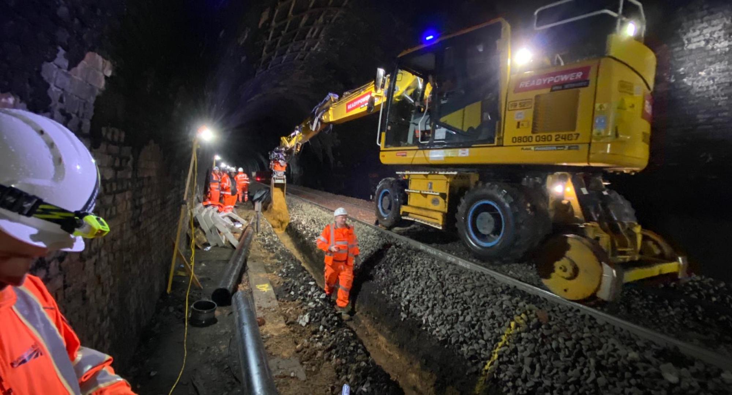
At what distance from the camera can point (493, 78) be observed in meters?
5.23

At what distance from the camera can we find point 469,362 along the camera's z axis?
11.7 feet

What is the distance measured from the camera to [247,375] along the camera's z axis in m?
2.36

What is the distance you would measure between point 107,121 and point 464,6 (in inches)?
399

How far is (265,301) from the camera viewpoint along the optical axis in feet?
18.3

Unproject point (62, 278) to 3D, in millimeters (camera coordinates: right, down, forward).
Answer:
(-1923, 512, 2133)

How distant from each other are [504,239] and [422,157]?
2.15 m

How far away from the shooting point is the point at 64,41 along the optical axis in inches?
78.7

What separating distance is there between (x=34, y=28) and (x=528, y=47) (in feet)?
17.9

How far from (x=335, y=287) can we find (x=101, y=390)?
532 cm

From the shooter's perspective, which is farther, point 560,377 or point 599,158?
point 599,158

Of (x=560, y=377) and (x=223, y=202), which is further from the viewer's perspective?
(x=223, y=202)

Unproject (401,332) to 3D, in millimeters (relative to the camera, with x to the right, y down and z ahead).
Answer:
(492, 1860, 4637)

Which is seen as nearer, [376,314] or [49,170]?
[49,170]

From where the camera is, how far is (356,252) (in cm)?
559

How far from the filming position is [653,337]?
10.7 ft

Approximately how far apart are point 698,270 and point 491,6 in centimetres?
782

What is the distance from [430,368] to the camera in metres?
4.00

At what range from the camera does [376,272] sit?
19.4 ft

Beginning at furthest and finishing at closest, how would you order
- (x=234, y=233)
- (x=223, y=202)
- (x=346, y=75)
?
(x=346, y=75) → (x=223, y=202) → (x=234, y=233)

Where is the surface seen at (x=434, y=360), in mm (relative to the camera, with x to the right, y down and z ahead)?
(805, 1928, 3967)

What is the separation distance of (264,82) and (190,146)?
8437 mm

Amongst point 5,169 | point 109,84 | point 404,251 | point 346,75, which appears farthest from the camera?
point 346,75
